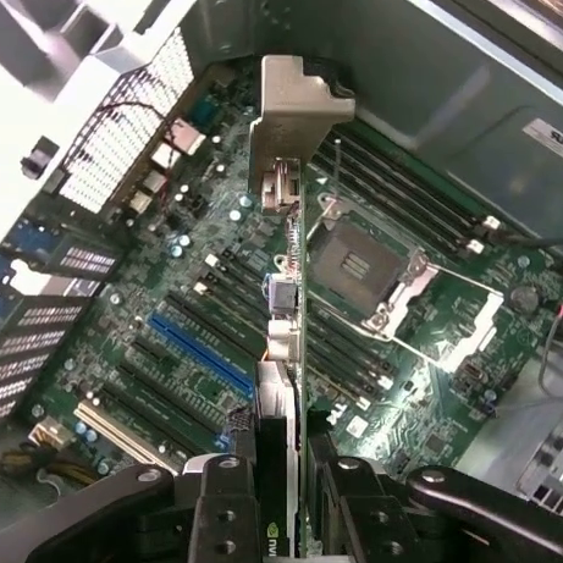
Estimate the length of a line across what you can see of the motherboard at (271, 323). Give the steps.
Actual span ~ 29.2 cm
Edge pixels: (128, 235), (468, 444)
Span in the image = sqrt((468 - 128)**2 + (444 - 235)**2) = 399 px
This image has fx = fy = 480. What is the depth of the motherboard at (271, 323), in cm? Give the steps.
Depth = focal length * actual span / span in the image = 480 * 29.2 / 399 = 35.1 cm
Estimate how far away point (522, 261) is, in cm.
34.9
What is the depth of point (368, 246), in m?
0.350
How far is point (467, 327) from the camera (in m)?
0.349
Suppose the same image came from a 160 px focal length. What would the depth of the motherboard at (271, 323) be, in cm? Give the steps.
Depth = focal length * actual span / span in the image = 160 * 29.2 / 399 = 11.7 cm
